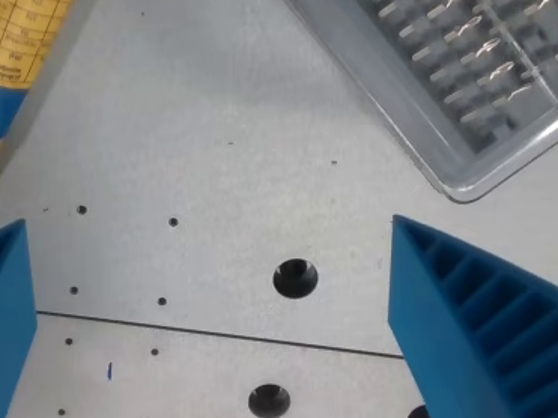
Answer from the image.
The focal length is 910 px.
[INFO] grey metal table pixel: column 212, row 116
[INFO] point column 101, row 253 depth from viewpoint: 36 cm
